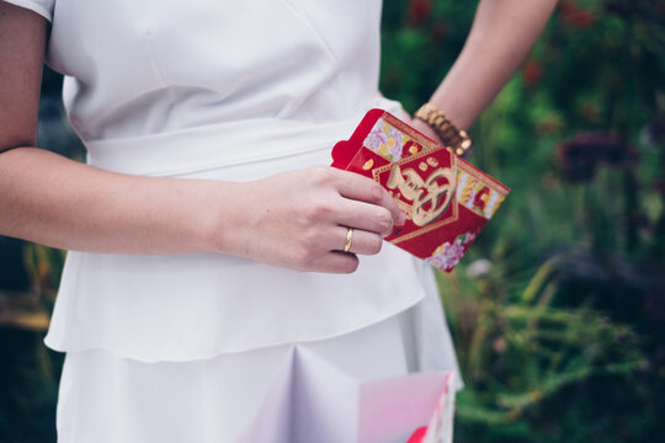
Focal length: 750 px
In the real world, how wide is the ang pao red packet in m? Approximately 0.082 m
Sanity check: how long is the ang pao red packet really in m? Approximately 0.121 m
Depth estimate for the dress waistband, please. [m] Approximately 0.579 m
